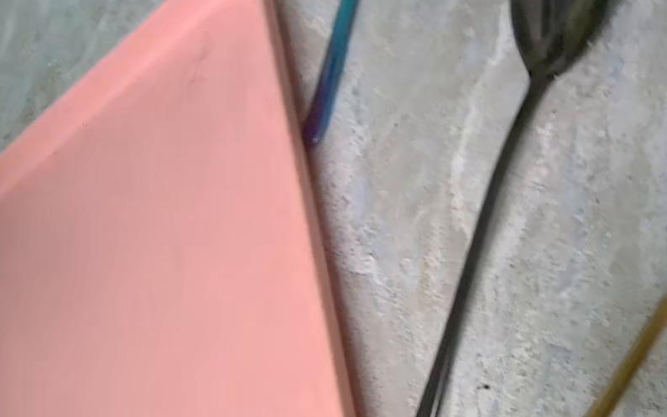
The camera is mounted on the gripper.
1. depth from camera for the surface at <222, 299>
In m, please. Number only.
0.248
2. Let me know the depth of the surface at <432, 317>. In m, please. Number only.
0.183
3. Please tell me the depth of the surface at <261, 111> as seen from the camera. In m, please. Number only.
0.244
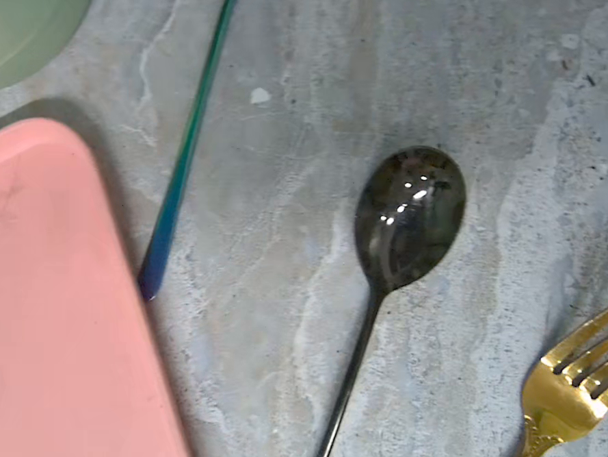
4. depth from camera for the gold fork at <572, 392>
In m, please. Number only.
0.203
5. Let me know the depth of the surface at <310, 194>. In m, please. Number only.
0.197
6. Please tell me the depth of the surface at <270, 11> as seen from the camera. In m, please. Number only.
0.189
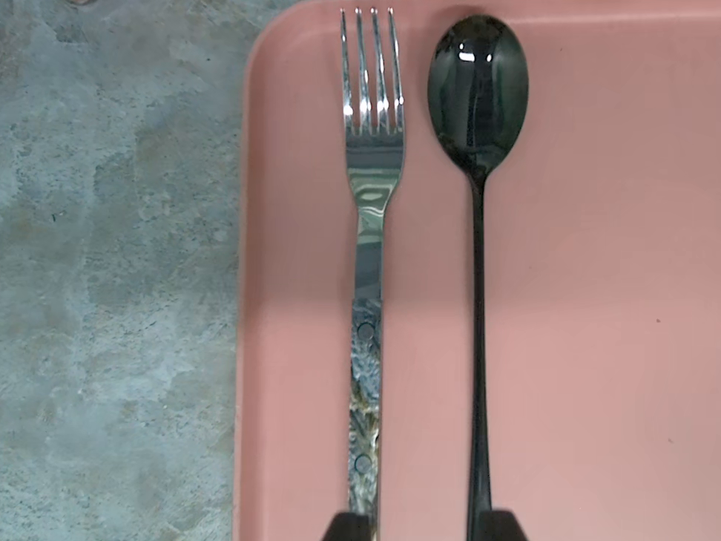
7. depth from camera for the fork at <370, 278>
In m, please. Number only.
0.199
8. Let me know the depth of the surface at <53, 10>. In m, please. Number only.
0.236
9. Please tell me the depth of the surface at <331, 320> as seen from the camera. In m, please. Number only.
0.204
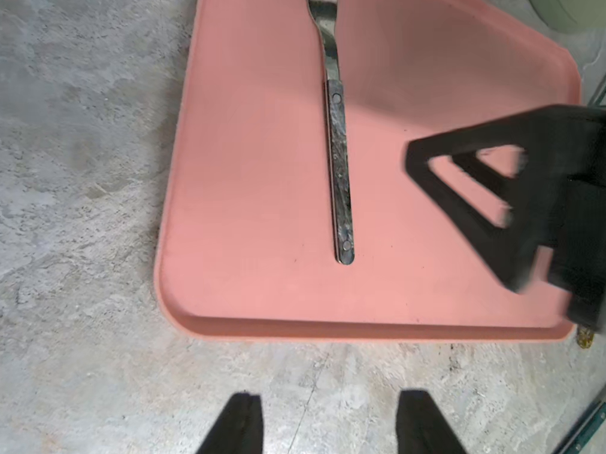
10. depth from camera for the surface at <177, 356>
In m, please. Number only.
0.231
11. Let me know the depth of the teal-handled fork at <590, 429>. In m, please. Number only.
0.383
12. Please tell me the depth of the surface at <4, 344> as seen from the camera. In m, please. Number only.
0.199
